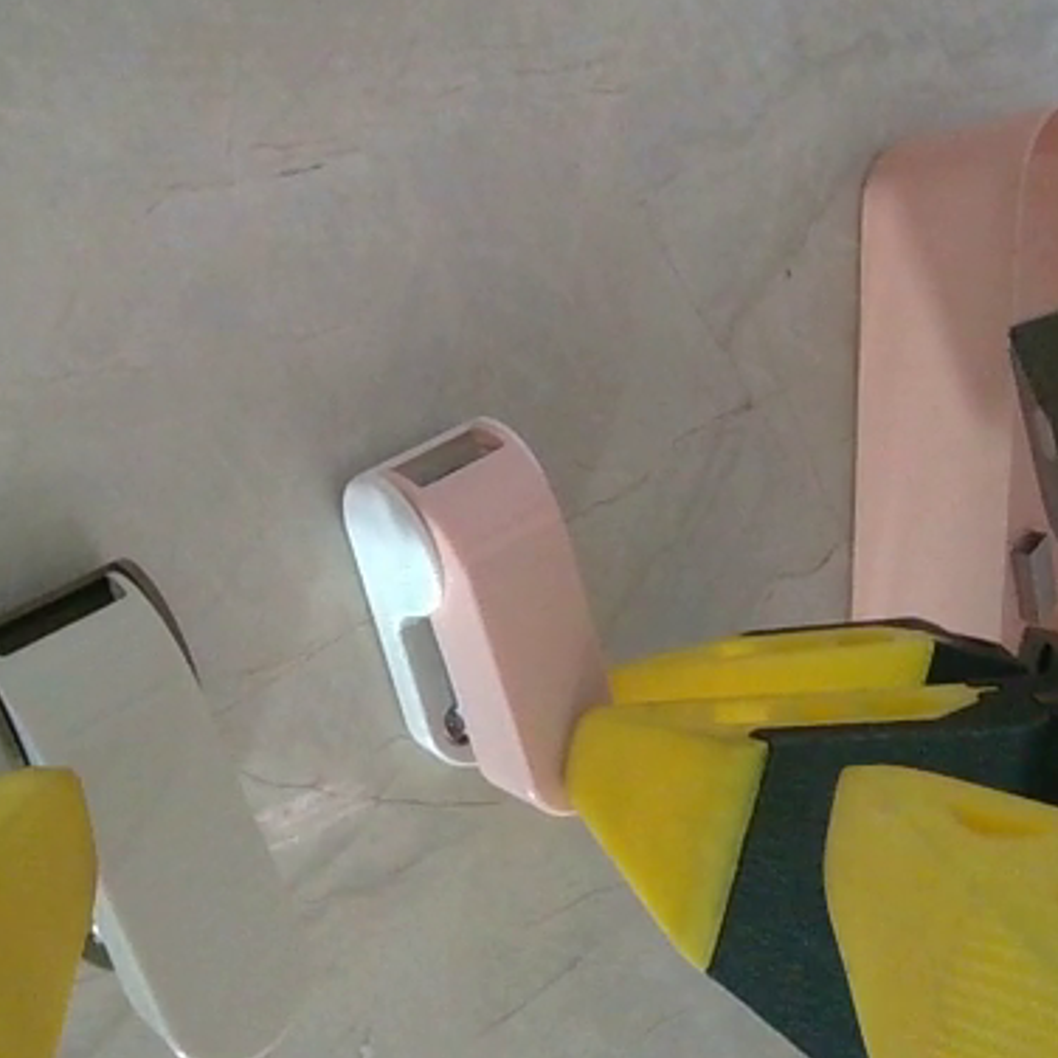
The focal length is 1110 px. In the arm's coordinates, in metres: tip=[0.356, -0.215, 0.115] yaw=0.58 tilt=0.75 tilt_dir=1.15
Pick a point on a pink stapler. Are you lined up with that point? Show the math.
Pink stapler: pixel (457, 530)
Spot straight below the gripper: (135, 639)
Offset right in the image ≈ 0.052 m
Offset up in the image ≈ 0.009 m
Image right, in the arm's axes = (cos(yaw), sin(yaw)) = (cos(0.58), sin(0.58)) = (0.836, 0.548)
Image up, in the arm's axes = (-sin(yaw), cos(yaw)) = (-0.548, 0.836)
Move = offset right * image right + offset up * image up = 0.052 * (0.836, 0.548) + 0.009 * (-0.548, 0.836) = (0.039, 0.036) m
Target = tip + move = (0.356, -0.215) + (0.039, 0.036) = (0.395, -0.179) m
Distance to move = sqrt(0.039^2 + 0.036^2) = 0.053 m
Lined up (within 0.02 m)? 0.053 >= 0.02, so no
